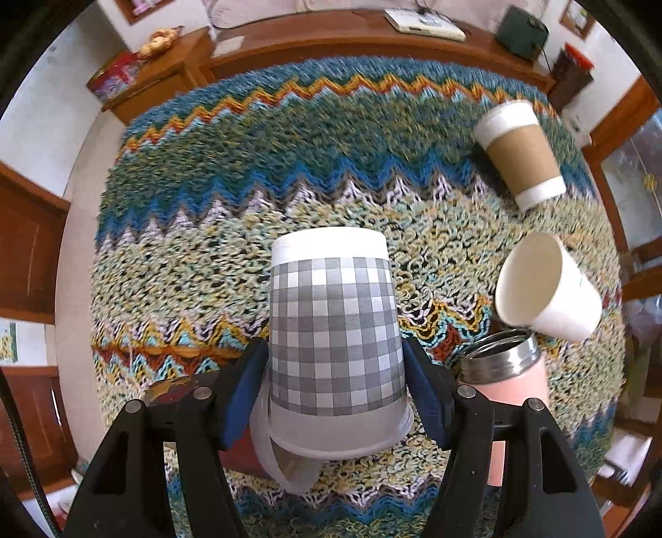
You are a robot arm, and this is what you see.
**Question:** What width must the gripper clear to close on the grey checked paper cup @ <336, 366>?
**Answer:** The grey checked paper cup @ <336, 366>: about 5.1 centimeters.

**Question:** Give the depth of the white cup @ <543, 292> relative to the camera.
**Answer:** The white cup @ <543, 292> sits about 11.8 centimeters away.

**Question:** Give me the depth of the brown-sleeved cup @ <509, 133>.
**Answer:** Roughly 14.4 centimeters.

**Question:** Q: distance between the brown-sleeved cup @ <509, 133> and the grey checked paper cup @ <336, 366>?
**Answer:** My estimate is 21.2 centimeters.

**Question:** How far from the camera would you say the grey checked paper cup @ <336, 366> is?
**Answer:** Close to 8.2 centimeters.

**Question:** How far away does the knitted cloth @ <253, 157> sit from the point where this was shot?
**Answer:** It's about 20.9 centimeters away.

